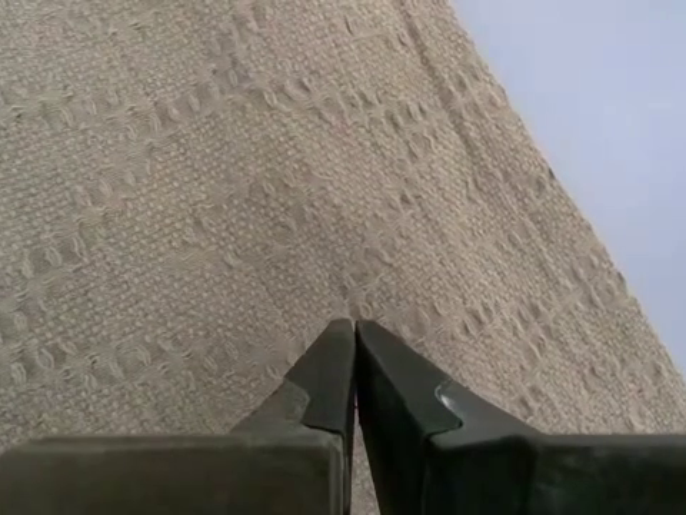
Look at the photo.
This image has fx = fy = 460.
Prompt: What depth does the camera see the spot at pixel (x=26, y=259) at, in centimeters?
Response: The depth is 11.0 cm.

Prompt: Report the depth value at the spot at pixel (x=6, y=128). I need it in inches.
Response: Around 4.5 in.

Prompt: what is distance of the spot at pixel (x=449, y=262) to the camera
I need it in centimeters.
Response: I'd estimate 15.0 cm.

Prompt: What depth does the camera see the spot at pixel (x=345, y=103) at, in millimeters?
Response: 149 mm, roughly.

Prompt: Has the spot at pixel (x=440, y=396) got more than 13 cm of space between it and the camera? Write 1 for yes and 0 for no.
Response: 0

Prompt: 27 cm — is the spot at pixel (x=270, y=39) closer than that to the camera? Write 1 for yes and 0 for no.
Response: 1

